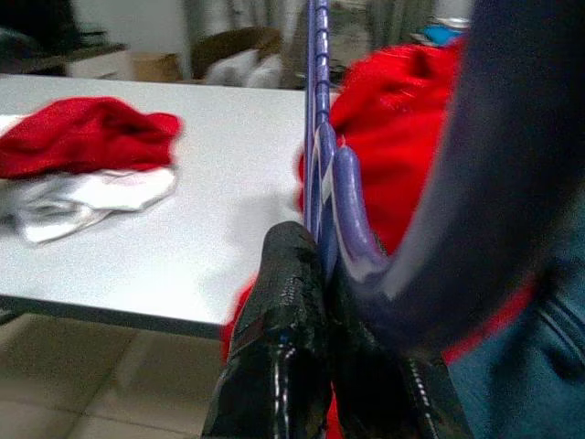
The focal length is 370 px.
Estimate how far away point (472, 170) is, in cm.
4.0
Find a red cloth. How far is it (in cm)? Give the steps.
Position in the image: (78, 134)
Opposite edges: (86, 98), (91, 171)
Apparent span = √((91 − 86)² + (171 − 98)²) = 73 px
Actual span ≈ 7.8 cm
Distance from the camera = focal length × actual span / apparent span = 370 × 7.8 / 73 = 39.5 cm
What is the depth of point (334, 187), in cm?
7.2
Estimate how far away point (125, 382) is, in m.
0.94
